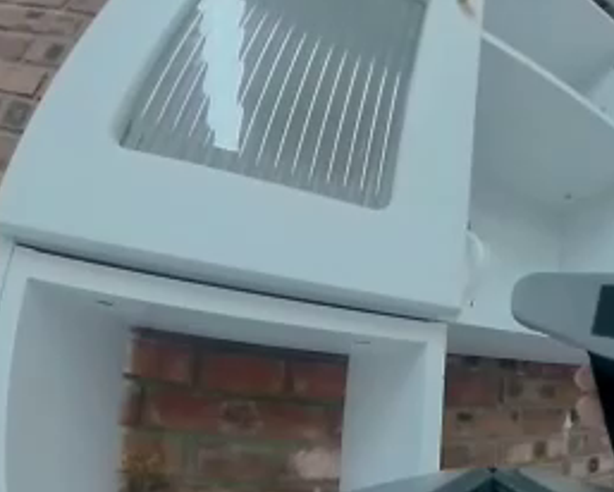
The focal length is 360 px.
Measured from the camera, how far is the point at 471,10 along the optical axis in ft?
1.042

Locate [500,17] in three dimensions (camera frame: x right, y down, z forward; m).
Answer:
(0.318, -0.454, 0.573)

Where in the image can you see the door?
[285, 84]

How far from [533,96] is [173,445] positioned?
25.29 inches

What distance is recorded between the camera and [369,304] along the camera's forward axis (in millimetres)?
230

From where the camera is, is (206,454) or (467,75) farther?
(206,454)

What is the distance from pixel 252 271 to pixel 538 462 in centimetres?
64.6

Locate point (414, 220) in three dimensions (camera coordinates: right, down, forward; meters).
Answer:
(0.070, -0.018, 0.237)

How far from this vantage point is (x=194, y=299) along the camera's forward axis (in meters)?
0.222

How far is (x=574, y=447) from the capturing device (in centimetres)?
51.0

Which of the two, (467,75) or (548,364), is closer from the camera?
(467,75)

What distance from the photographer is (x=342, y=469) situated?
0.393 m

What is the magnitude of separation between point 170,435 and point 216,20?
45.2cm

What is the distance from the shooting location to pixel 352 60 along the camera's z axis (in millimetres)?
280

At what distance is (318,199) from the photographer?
0.767 ft

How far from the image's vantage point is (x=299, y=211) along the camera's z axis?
0.230m

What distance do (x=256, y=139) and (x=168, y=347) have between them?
0.345 meters

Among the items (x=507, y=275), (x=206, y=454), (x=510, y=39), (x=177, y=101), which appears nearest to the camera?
(x=177, y=101)
